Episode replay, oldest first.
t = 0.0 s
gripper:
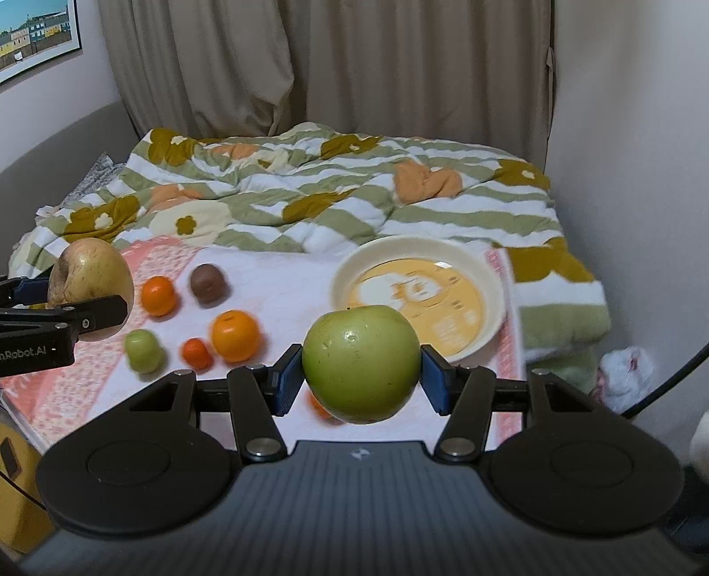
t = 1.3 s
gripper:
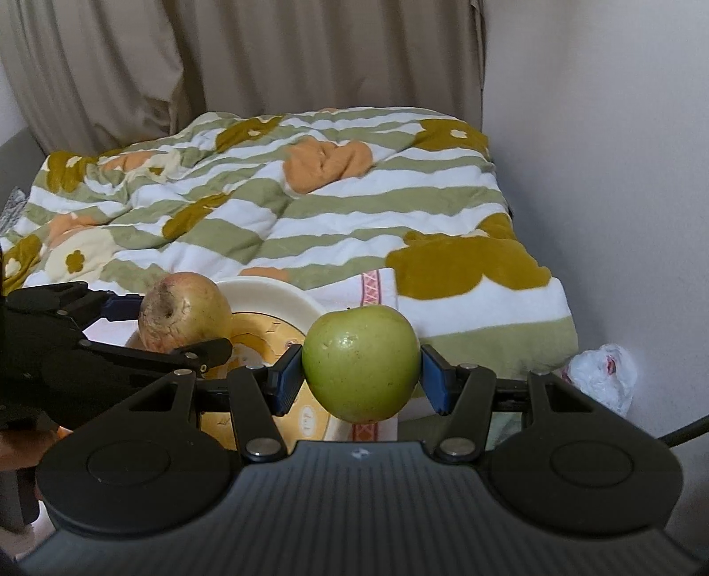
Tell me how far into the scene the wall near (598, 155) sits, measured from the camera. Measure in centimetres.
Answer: 47.3 centimetres
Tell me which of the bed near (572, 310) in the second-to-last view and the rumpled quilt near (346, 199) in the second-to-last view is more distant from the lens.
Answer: The rumpled quilt
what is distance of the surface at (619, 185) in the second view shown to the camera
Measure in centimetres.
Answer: 42.7 centimetres
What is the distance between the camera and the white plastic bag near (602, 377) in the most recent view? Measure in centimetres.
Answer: 44.1 centimetres
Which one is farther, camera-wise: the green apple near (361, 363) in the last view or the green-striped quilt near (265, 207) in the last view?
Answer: The green-striped quilt
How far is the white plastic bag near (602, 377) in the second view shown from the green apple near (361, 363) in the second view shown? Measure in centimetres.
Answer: 55.5 centimetres
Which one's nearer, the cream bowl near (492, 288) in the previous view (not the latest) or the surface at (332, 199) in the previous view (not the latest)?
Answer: The cream bowl near (492, 288) in the previous view (not the latest)
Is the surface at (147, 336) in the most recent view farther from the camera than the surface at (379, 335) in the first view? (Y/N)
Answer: Y
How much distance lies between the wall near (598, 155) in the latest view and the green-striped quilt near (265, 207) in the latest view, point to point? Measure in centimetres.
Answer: 68.3 centimetres
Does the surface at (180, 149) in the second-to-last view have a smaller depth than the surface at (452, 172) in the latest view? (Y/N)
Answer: N
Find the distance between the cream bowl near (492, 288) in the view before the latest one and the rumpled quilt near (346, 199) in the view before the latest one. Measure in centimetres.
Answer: 55.9 centimetres
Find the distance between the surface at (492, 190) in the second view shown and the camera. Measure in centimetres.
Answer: 64.9 centimetres
